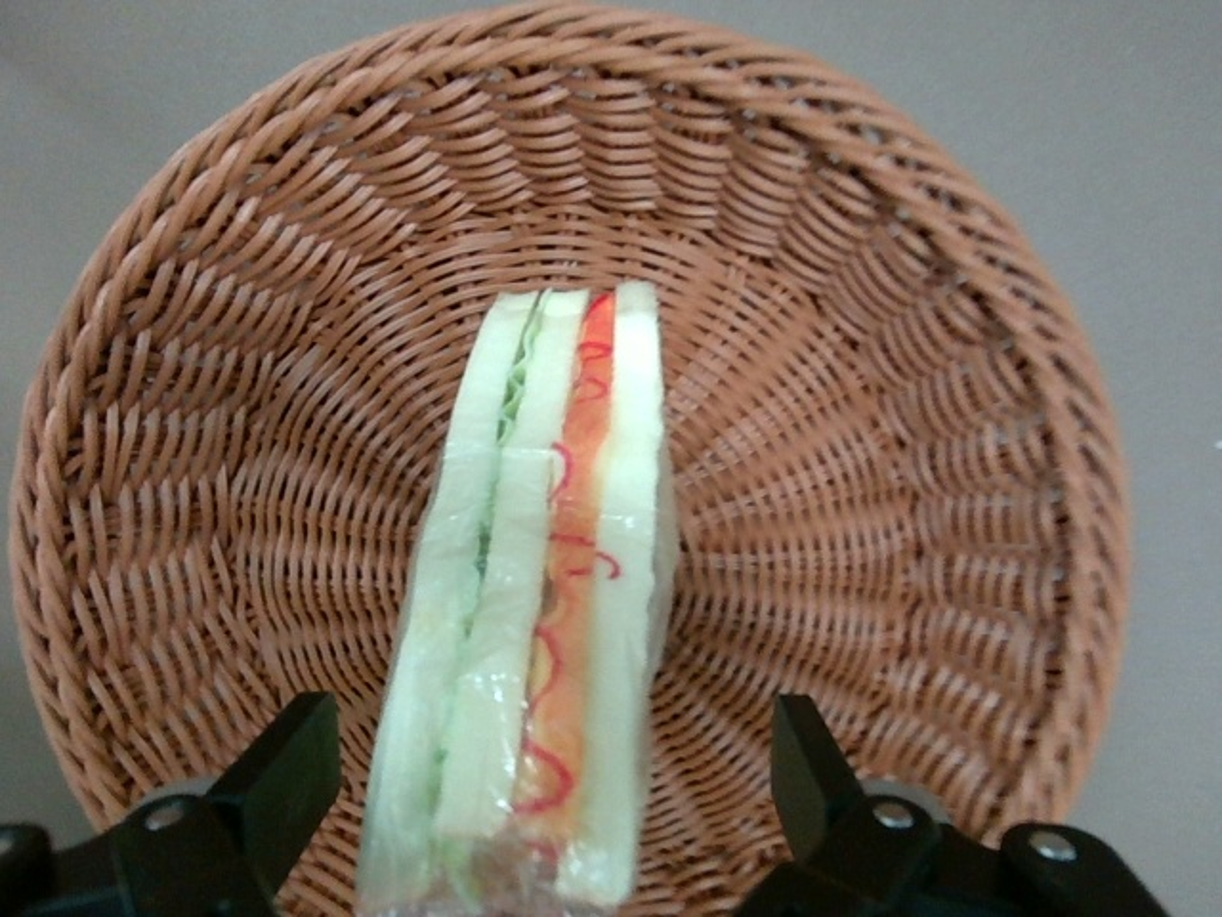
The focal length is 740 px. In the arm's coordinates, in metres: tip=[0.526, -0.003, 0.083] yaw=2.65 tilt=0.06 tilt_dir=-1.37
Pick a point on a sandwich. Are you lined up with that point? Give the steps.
Sandwich: at (545, 612)
Spot straight below the gripper: (561, 705)
Gap right in the image ≈ 0.000 m
Gap up in the image ≈ 0.027 m
Image right, in the arm's axes = (cos(yaw), sin(yaw)) = (cos(2.65), sin(2.65)) = (-0.882, 0.472)
Image up, in the arm's axes = (-sin(yaw), cos(yaw)) = (-0.472, -0.882)
Move = gap right · image right + gap up · image up = 0.000 · (-0.882, 0.472) + 0.027 · (-0.472, -0.882) = (-0.013, -0.024) m
Goal = tip + move = (0.526, -0.003) + (-0.013, -0.024) = (0.513, -0.027) m
Length of the move = √((-0.013)² + (-0.024)²) = 0.027 m
Lined up (within 0.02 m)? 0.027 ≥ 0.02, so no
